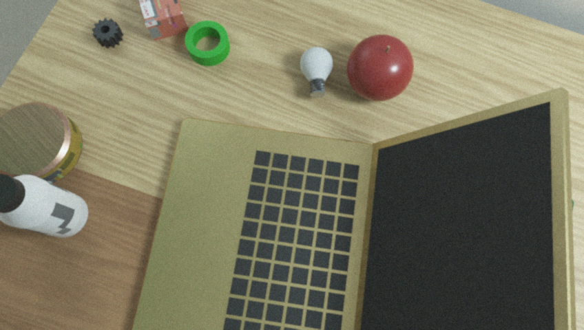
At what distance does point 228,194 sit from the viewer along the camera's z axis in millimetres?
447

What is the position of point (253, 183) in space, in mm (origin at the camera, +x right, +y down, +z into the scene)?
(-41, 19, 451)

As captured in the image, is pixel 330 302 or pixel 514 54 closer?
pixel 330 302

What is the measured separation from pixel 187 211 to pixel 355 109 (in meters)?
0.21

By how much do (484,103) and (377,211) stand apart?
0.622ft

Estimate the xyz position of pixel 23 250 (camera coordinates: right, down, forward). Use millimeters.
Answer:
(-275, 88, 441)

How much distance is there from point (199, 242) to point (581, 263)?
39.1 cm

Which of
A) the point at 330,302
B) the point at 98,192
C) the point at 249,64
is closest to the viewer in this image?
the point at 330,302

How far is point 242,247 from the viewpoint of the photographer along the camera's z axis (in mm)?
431

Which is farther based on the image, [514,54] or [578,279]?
[514,54]

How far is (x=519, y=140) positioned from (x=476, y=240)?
8.1 cm

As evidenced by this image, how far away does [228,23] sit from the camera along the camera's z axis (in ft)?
1.71

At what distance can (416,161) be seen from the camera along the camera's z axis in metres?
0.40

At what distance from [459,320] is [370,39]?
11.07 inches

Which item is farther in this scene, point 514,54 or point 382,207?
point 514,54

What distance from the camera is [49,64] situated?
0.50 m

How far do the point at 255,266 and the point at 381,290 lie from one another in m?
0.12

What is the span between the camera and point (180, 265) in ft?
1.40

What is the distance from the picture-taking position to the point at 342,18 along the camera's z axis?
523 mm

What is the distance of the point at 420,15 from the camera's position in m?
0.53

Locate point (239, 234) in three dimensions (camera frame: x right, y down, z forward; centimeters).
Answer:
(-5.3, 7.0, 43.6)

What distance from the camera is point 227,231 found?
43.7 centimetres

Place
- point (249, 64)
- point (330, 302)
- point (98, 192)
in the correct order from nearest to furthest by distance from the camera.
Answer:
1. point (330, 302)
2. point (98, 192)
3. point (249, 64)
